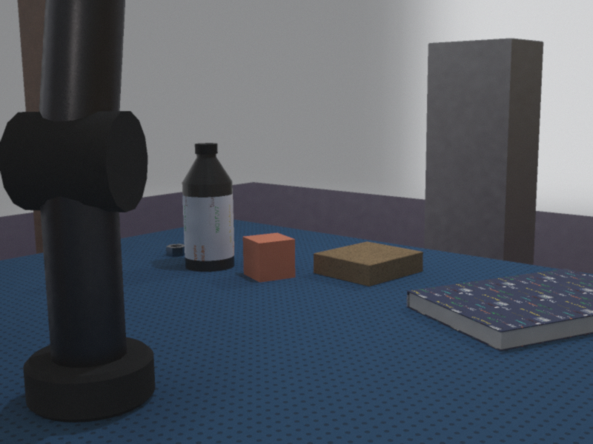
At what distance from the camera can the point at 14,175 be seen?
1.674 feet

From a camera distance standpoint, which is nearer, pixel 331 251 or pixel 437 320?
pixel 437 320

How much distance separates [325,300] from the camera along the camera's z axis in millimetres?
826

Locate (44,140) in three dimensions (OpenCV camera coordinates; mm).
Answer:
(-173, -56, 504)

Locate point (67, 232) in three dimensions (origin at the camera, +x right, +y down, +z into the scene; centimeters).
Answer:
(-16.2, 0.8, 51.9)

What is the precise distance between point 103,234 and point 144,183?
54mm

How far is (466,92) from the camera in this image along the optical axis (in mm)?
2782

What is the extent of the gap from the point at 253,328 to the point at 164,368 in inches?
4.91

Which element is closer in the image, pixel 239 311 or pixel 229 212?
pixel 239 311

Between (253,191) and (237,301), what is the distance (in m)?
5.802

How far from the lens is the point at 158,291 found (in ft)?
2.858

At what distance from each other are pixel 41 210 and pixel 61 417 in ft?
0.489

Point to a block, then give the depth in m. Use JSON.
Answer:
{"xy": [269, 257], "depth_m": 0.910}

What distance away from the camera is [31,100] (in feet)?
7.890

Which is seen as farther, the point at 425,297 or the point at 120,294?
the point at 425,297

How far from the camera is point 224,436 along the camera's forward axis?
501 millimetres

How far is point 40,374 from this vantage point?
52.7 centimetres

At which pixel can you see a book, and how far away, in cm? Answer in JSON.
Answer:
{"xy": [512, 308], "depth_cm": 72.6}

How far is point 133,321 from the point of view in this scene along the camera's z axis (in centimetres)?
75.9
